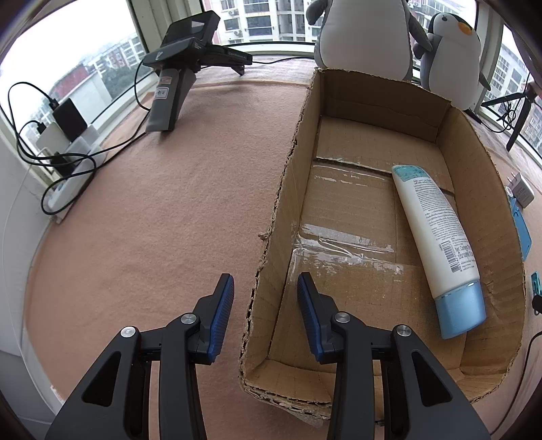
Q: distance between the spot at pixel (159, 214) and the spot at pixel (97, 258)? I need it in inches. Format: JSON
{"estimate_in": 4.1}
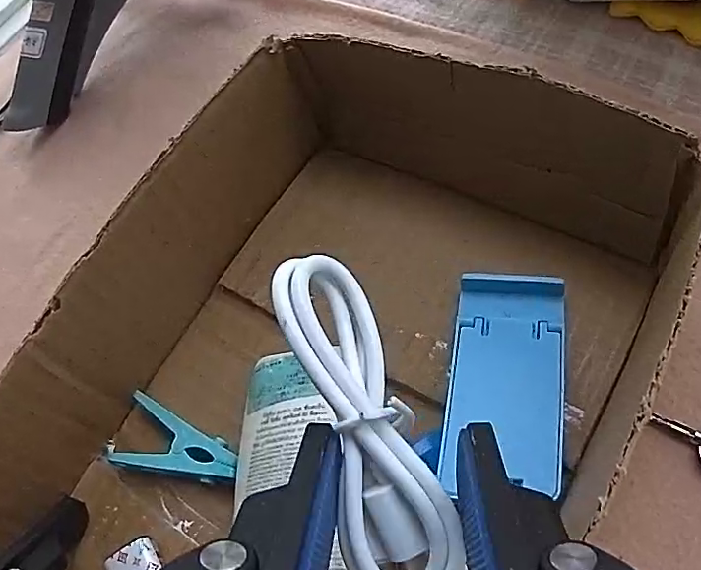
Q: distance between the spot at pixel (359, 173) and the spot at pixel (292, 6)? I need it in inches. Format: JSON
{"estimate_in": 5.9}
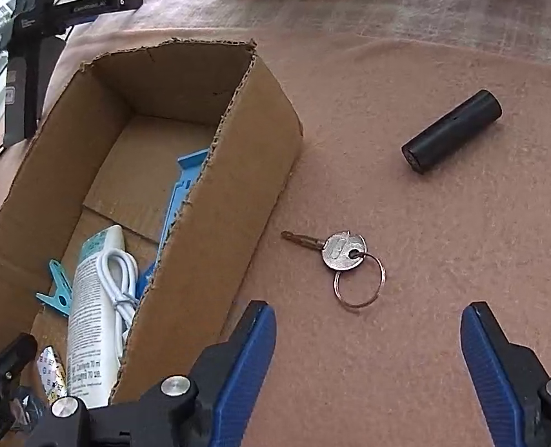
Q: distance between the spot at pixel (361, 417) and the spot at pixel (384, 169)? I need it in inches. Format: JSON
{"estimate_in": 4.4}
